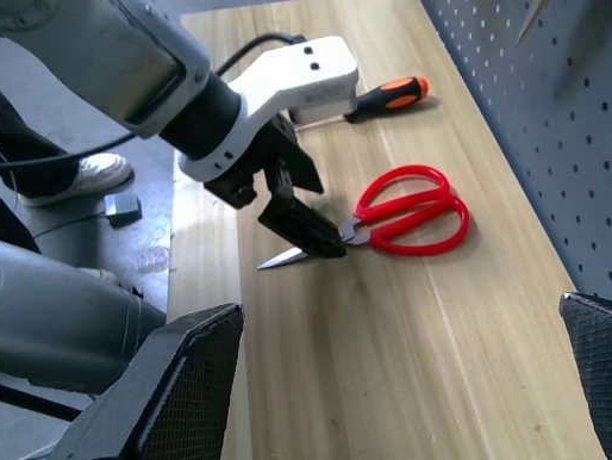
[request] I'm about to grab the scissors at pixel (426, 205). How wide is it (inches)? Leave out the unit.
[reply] 3.5
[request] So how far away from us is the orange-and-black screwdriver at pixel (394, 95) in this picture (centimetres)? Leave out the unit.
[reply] 44.2
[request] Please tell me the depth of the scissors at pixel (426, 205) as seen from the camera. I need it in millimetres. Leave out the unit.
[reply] 382
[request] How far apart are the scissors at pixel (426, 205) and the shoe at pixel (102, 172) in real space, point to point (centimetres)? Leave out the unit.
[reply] 120.6
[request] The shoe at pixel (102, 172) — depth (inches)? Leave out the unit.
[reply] 50.5
